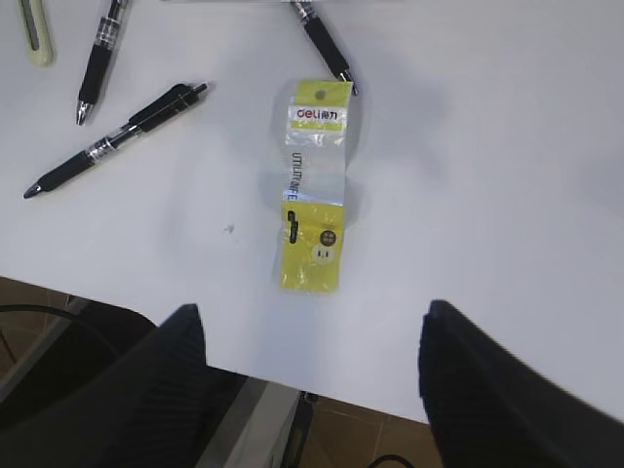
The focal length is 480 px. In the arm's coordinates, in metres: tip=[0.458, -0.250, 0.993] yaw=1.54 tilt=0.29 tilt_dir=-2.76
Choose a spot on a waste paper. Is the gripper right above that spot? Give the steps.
Waste paper: at (314, 200)
Where the gripper would land: (337, 209)
Error right in the picture ≈ -0.014 m
Error up in the picture ≈ 0.005 m
Picture right, in the arm's axes = (cos(yaw), sin(yaw)) = (cos(1.54), sin(1.54)) = (0.031, 1.000)
Picture up, in the arm's axes = (-sin(yaw), cos(yaw)) = (-1.000, 0.031)
Move = error right × picture right + error up × picture up = -0.014 × (0.031, 1.000) + 0.005 × (-1.000, 0.031) = (-0.005, -0.014) m
Goal = tip + move = (0.458, -0.250) + (-0.005, -0.014) = (0.453, -0.264) m
Distance to move = √((-0.005)² + (-0.014)²) = 0.015 m
Lined up (within 0.02 m)? 0.015 < 0.02, so yes
